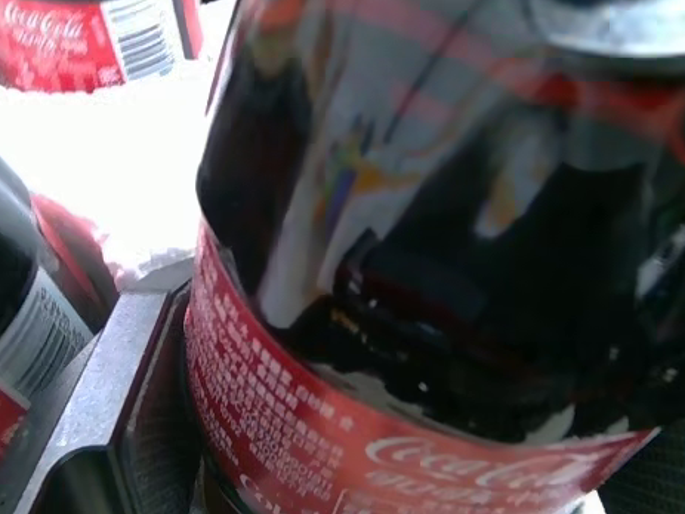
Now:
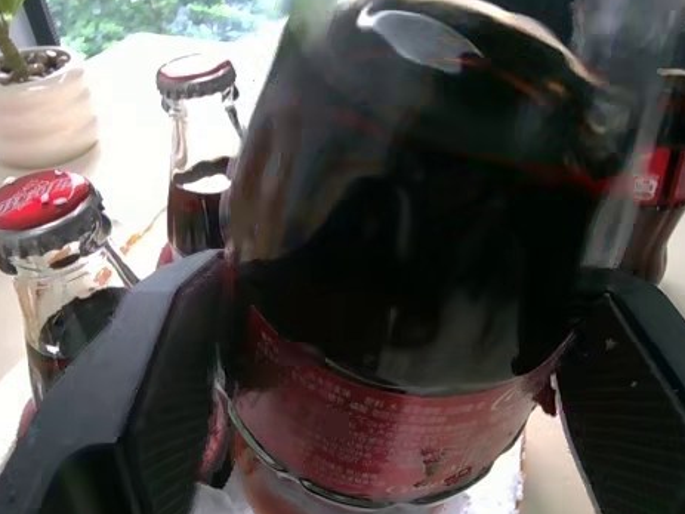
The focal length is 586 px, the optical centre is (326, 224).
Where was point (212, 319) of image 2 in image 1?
on the gripper
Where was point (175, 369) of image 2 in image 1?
on the gripper
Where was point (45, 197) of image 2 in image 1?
out of view
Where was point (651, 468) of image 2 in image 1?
on the gripper
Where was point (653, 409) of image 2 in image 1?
on the gripper
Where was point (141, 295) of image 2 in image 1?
moved
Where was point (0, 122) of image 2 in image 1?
out of view
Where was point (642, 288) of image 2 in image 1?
on the gripper
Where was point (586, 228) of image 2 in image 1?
on the gripper
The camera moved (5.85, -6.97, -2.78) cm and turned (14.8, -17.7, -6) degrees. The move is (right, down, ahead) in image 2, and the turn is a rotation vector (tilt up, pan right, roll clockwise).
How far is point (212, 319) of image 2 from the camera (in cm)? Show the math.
Same point in image 1: it moves with the camera, so can't triangulate
Depth ~ 8.7 cm
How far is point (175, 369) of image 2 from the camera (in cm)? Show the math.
Same point in image 1: it moves with the camera, so can't triangulate
Depth ~ 7.0 cm
